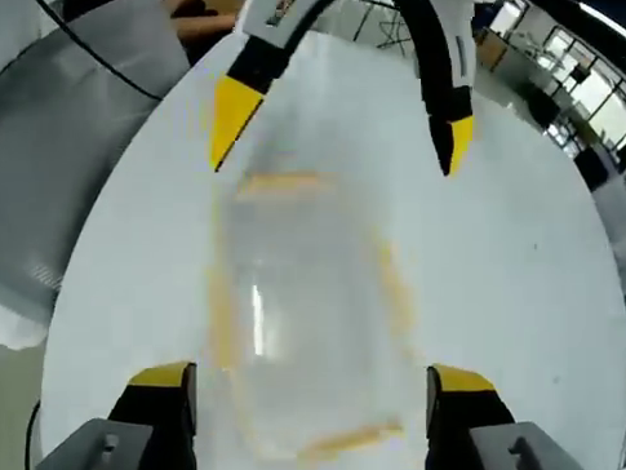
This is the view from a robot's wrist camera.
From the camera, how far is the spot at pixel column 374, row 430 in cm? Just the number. 17.9
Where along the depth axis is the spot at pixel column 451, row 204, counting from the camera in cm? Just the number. 31.8
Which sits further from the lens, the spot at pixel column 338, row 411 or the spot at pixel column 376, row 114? spot at pixel column 376, row 114
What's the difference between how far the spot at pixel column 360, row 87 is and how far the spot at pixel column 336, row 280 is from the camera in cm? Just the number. 18.2
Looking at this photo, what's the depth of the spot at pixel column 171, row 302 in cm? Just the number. 19.7
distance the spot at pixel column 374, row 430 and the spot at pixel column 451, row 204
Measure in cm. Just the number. 27.4
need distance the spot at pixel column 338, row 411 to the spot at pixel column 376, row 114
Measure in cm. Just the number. 38.6
